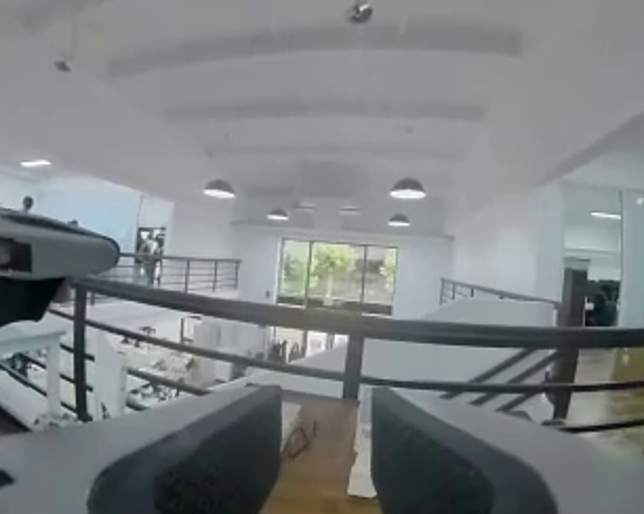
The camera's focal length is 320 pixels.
pixel (55, 102) or the table at pixel (316, 475) in front = The table at pixel (316, 475).
point-to-point distance the table at pixel (316, 475)–pixel (598, 116) = 2.7 metres.
closer to camera (pixel (388, 45) vs pixel (478, 331)) = Pixel (478, 331).
